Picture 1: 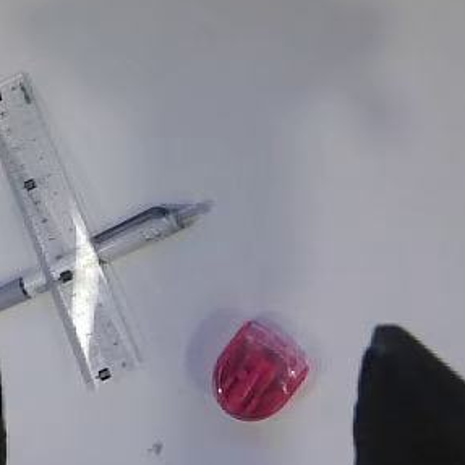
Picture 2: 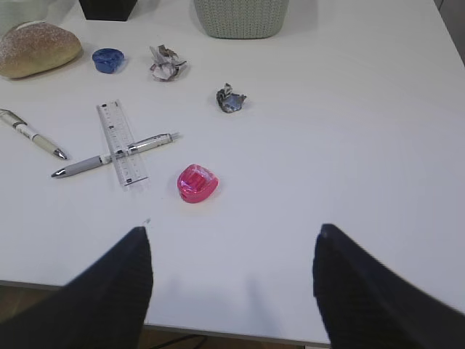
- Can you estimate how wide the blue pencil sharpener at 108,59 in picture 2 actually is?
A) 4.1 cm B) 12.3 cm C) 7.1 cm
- A
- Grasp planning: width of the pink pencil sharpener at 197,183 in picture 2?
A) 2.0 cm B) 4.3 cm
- B
